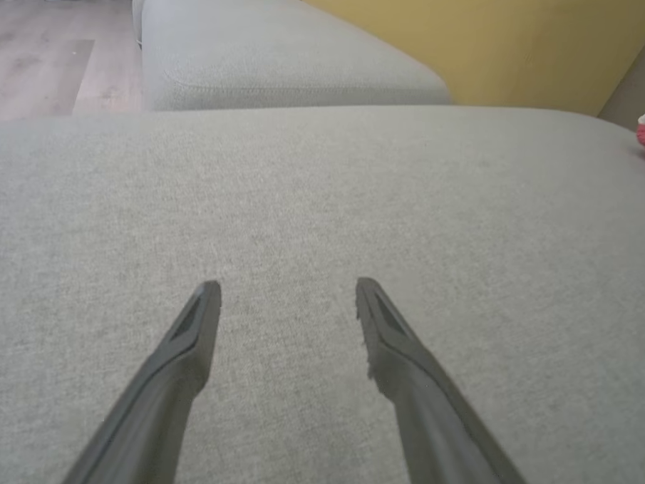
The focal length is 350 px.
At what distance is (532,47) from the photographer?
0.644 metres

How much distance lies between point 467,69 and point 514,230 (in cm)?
61.9

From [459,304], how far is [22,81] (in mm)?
1802

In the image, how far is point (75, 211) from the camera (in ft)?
0.613

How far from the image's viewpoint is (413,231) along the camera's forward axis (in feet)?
0.720

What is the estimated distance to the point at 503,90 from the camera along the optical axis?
694 millimetres

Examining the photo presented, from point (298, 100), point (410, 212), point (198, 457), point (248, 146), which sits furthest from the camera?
point (298, 100)

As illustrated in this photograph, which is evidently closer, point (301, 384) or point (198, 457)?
point (198, 457)

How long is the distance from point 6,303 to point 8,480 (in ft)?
0.250

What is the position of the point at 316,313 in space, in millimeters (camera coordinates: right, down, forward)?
(-3, 34, 162)

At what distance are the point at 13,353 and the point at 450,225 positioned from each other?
0.237 m

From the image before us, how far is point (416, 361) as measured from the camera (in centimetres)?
7.3

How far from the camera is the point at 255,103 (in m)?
0.559

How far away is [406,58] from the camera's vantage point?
77.6 cm

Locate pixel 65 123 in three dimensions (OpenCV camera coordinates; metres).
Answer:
(-0.217, -0.101, 0.276)

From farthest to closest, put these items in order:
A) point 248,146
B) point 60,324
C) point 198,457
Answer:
point 248,146 > point 60,324 > point 198,457

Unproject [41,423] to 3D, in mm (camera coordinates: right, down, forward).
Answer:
(-98, 64, 107)

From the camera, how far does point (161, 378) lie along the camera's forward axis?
0.068m

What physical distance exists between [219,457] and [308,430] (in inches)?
1.30

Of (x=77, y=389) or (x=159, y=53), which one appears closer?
(x=77, y=389)

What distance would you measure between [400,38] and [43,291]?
980 mm

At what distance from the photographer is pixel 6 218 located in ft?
0.570

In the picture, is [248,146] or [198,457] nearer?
[198,457]
